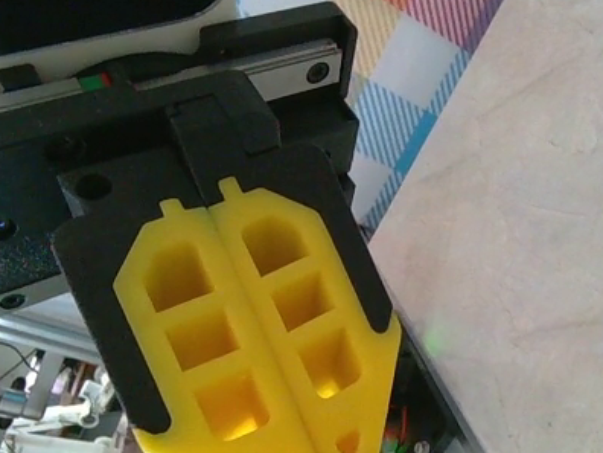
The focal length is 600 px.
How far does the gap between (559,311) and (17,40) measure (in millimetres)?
392

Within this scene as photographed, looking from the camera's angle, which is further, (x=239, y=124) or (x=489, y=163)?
(x=489, y=163)

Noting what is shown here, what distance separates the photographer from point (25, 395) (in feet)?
3.091

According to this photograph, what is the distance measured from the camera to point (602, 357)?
0.353 metres

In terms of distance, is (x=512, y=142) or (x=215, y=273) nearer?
(x=215, y=273)

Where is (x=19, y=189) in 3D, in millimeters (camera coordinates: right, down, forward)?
(-50, -6, 114)

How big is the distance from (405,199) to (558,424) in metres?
0.377

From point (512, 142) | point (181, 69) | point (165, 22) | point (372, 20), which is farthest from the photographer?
point (372, 20)

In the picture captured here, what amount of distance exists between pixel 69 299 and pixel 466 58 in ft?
1.898

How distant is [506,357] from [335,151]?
339 mm

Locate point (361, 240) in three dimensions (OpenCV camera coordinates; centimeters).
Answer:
(1.1, 0.3, 11.2)

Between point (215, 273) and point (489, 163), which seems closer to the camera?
point (215, 273)

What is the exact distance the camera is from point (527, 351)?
1.369 feet

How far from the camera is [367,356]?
0.106 metres

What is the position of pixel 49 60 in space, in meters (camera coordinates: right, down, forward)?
(-0.047, -0.031, 0.120)

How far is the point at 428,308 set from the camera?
56.7cm

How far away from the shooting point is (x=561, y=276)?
0.415 m

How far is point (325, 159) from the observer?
0.116 m

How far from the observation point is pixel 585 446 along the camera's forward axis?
13.33 inches

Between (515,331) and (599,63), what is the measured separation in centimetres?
22.6

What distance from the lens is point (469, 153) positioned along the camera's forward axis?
609 millimetres

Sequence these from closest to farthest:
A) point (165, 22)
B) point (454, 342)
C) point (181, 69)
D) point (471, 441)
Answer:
point (165, 22), point (181, 69), point (471, 441), point (454, 342)

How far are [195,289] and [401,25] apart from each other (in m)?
0.692
